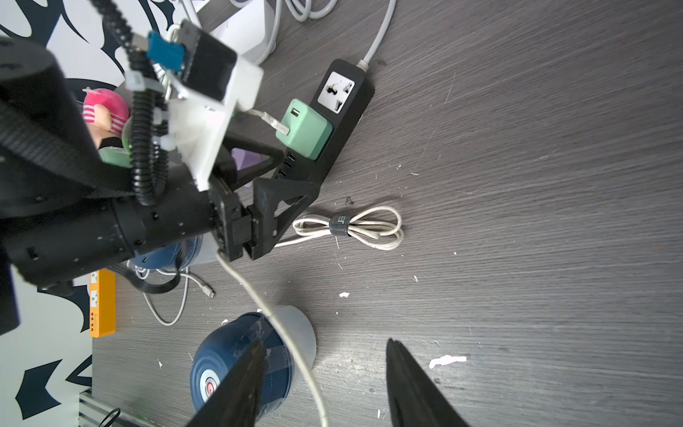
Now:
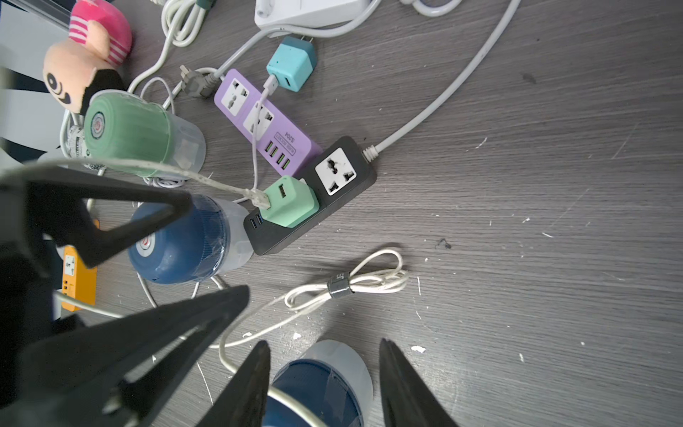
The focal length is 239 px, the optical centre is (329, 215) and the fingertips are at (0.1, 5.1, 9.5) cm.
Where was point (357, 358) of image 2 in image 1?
[301, 315]
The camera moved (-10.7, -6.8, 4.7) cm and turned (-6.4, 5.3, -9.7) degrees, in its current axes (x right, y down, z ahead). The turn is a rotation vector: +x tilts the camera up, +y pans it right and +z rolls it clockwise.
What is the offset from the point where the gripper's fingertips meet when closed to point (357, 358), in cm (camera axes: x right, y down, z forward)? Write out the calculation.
In image 1: (301, 315)
Lens distortion: small
Without the rotation = (301, 315) rotated by (6.4, -5.3, 9.7) degrees = (266, 279)
Disparity in x = 266 - 357 = -91 px
Pixels from centre = 266 - 329 = -63 px
Depth = (focal length · move right - pixels from centre · move ahead) / disparity = (239 · (-10.7) - (-63) · 4.7) / (-91) = (-2557.3 - (-296.1)) / (-91) = -2261.2 / (-91) = 24.8 cm
Right of the camera ≈ 3.0 cm
Down from the camera ≈ 13.8 cm
From the fingertips = (right, down, depth) - fingertips = (3.0, 13.8, 24.8) - (0.1, 5.1, 9.5) = (2.9, 8.7, 15.3) cm
Would closing now pinch that exact spot? no
